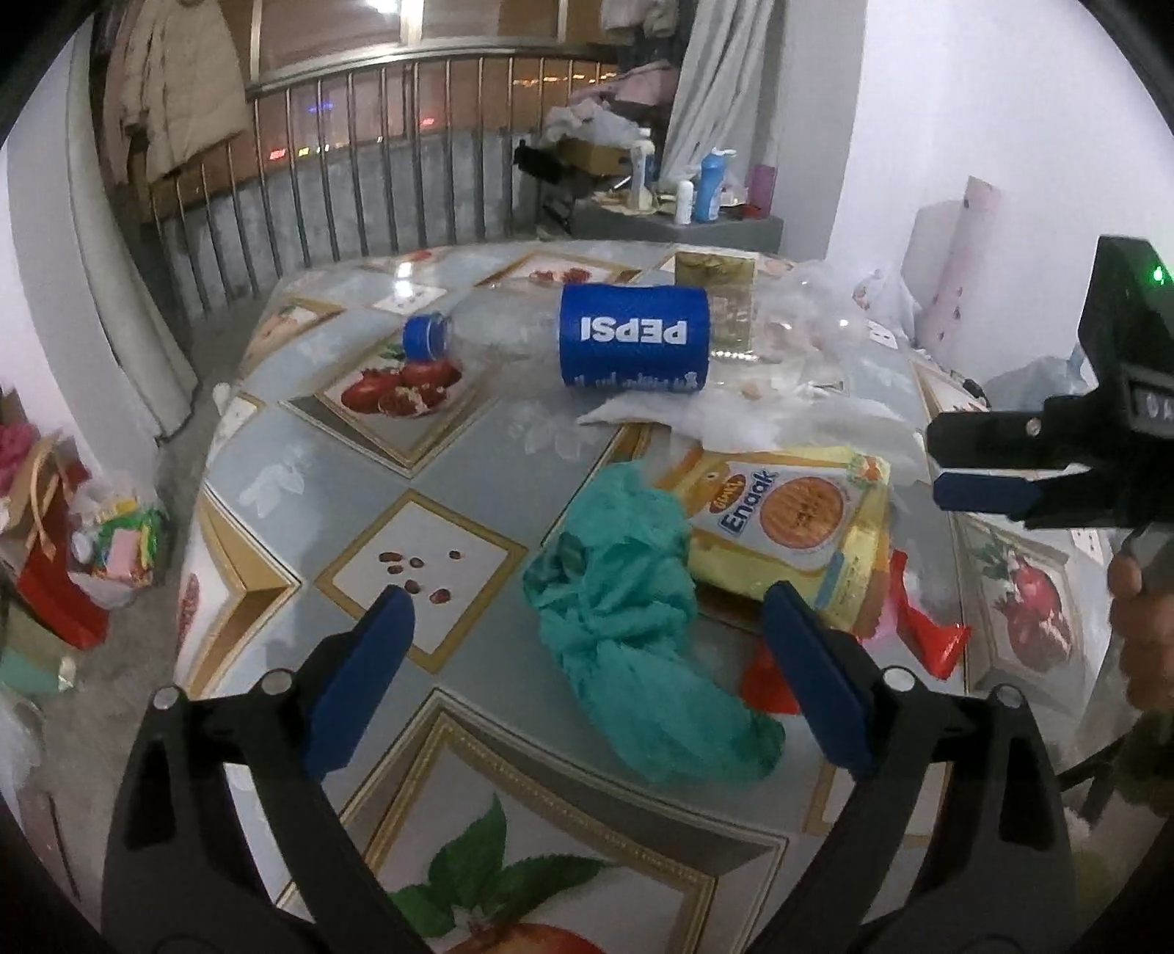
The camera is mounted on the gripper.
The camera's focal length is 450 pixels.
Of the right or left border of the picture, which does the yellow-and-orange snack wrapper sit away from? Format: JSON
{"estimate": "left"}

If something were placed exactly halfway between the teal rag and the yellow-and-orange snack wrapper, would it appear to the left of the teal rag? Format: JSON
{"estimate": "no"}

